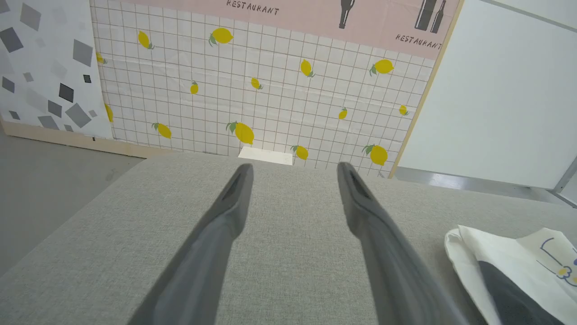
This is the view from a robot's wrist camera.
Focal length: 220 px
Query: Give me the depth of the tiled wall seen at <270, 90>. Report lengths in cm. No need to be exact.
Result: 87 centimetres.
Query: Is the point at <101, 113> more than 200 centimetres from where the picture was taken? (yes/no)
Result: No.
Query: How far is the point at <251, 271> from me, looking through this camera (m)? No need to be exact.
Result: 0.23 metres.
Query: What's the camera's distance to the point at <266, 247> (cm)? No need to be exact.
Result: 26 centimetres.
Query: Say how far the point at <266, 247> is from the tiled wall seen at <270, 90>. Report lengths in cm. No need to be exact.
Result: 71 centimetres.
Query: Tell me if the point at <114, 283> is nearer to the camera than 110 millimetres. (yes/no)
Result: No.
